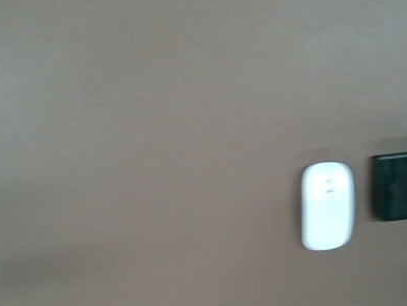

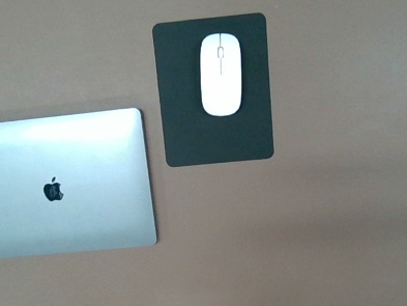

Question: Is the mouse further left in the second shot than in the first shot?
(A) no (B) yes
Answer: (B)

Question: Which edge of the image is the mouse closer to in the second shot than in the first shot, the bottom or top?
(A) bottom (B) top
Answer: (B)

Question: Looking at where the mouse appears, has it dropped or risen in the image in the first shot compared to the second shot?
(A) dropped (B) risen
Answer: (A)

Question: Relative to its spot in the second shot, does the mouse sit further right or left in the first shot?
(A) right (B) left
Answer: (A)

